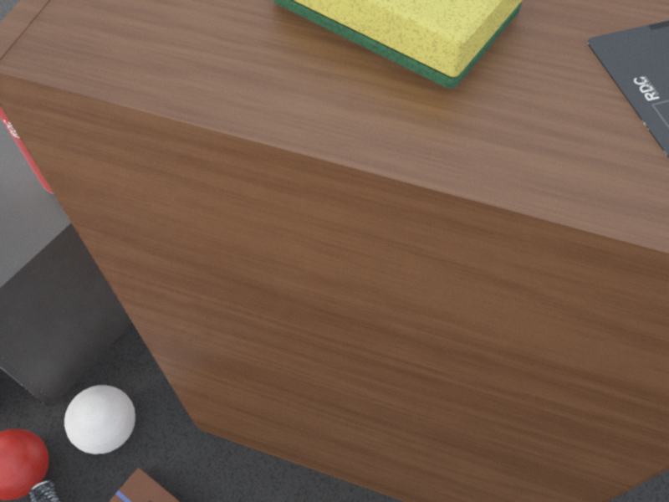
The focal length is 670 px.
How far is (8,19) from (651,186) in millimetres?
285

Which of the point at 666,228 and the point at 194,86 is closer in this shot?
the point at 666,228

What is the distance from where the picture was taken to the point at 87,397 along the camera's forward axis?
711 mm

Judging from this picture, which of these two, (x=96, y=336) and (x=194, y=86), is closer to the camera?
(x=194, y=86)

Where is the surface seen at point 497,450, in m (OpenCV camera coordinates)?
(0.118, 0.145, 0.484)

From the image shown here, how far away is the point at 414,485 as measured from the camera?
25.67 inches

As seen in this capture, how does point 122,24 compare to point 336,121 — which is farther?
point 122,24

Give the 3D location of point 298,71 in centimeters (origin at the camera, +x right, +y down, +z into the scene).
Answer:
(-1.6, -7.7, 28.7)

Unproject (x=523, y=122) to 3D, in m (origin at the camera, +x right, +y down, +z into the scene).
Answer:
(0.077, -0.052, 0.273)

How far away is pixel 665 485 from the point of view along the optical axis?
73.5cm

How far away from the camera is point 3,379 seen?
79.4 cm

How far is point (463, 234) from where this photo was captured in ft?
0.896

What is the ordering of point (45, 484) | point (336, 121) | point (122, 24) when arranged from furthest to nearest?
1. point (45, 484)
2. point (122, 24)
3. point (336, 121)

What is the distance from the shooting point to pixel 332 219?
29.7 centimetres

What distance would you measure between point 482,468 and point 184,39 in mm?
402

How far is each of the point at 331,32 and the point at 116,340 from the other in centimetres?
62.1

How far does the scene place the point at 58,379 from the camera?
2.488 ft

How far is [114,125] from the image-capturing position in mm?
291

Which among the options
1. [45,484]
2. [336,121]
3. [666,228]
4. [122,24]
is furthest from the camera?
[45,484]

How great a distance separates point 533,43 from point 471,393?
213 millimetres

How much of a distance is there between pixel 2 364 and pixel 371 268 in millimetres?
502

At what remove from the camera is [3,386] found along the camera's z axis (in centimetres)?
79.0

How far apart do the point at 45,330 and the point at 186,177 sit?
1.520 feet
